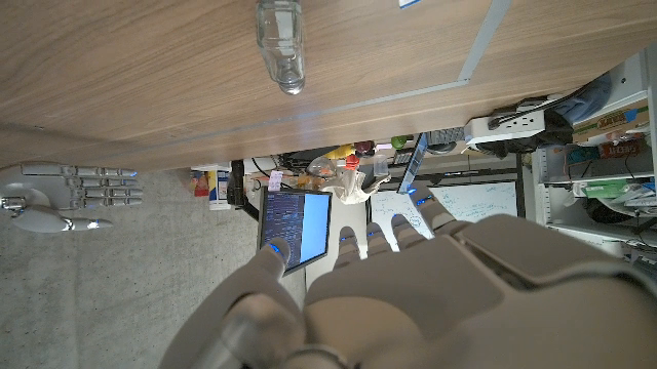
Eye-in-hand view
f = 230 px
[request] What's the distance between the surface at 370,214 and the bottle at 280,41?
[reply] Roughly 207 cm
[request] Along the viewing direction, how far away is the bottle at 280,41?
[reply] Roughly 20 cm
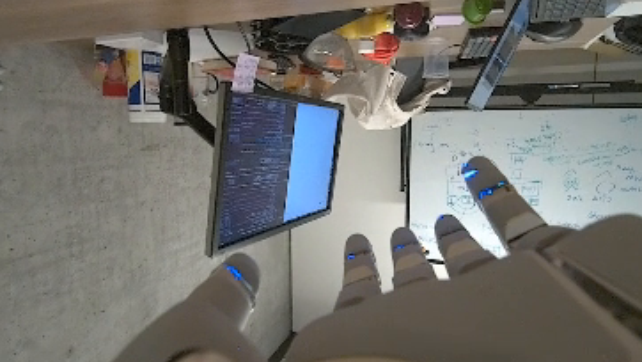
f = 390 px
[request] What's the distance between the monitor at 279,173 and the whiteboard at 559,173?
[reply] Roughly 152 cm
[request] Along the viewing direction, how far away is the whiteboard at 559,173?
[reply] Roughly 191 cm
